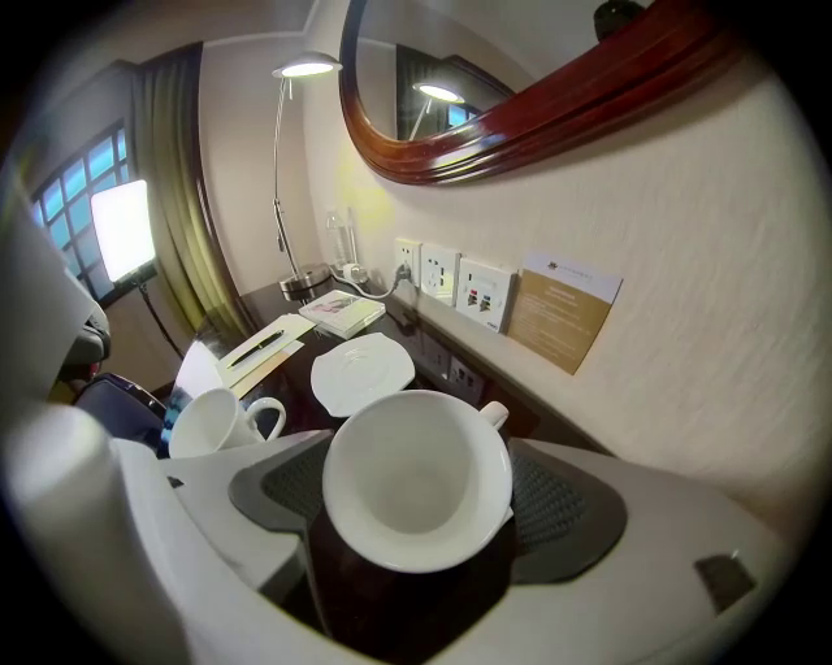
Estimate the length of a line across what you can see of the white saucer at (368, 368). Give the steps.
Actual span ≈ 14.3 cm
Edge pixels: (315, 395), (404, 349)
Span in the image = √((404 - 315)² + (395 - 349)²) = 100 px
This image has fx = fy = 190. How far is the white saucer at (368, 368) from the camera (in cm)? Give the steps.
Distance = focal length × actual span / span in the image = 190 × 14.3 / 100 = 27.2 cm
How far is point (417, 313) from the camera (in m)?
0.418
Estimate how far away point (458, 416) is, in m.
0.091
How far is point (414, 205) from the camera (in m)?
0.312
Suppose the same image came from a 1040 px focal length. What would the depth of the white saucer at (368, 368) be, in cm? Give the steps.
Distance = focal length × actual span / span in the image = 1040 × 14.3 / 100 = 148.7 cm
